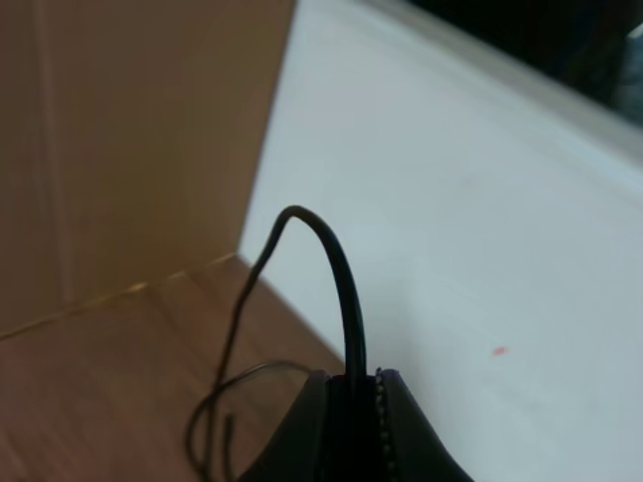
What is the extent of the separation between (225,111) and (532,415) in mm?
417

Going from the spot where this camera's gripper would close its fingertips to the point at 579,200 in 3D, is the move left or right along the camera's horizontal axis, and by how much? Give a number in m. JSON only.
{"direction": "right", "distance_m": 0.187}

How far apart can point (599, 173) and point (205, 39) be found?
0.335 meters

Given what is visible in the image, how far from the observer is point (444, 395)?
1.483 ft

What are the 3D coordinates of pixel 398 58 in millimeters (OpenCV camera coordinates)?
(69, -163, 384)

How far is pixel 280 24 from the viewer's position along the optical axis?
42.4 centimetres

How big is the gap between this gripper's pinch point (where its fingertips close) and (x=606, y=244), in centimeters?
29.7

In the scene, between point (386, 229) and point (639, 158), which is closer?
point (639, 158)

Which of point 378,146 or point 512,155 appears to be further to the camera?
point 378,146

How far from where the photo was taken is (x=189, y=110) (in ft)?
1.377

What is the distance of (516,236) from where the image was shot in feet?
1.159

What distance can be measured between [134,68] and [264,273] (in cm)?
32.1

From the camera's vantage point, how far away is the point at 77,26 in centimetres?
31.4

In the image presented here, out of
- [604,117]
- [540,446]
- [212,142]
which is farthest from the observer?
[212,142]

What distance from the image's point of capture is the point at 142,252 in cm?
50.1

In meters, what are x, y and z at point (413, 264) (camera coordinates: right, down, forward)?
(0.094, 0.024, 0.436)

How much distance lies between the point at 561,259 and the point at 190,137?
14.07 inches

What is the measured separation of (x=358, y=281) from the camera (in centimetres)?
49.5

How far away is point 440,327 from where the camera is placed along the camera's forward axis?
43.2 cm

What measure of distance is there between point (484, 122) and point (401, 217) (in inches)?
4.88

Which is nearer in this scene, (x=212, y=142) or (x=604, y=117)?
(x=604, y=117)

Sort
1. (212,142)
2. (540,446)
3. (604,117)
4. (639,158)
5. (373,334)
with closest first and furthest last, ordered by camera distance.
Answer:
(639,158)
(604,117)
(540,446)
(212,142)
(373,334)

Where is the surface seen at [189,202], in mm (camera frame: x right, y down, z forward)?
(-145, -42, 497)

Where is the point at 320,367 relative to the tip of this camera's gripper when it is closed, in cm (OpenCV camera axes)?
(-0.7, 11.8, 42.9)

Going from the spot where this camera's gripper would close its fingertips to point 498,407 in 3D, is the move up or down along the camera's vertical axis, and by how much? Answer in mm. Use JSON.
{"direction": "down", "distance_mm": 128}

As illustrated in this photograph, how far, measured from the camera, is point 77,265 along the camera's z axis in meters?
0.452

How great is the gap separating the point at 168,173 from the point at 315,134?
15.8 cm
